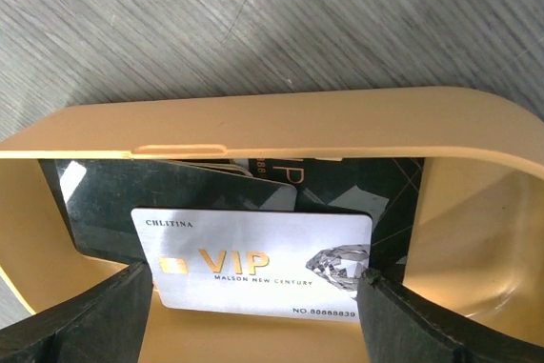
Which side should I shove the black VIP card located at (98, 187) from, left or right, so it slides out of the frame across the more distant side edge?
left
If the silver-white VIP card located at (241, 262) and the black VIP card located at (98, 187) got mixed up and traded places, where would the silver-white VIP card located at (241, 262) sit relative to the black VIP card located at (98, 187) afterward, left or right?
left
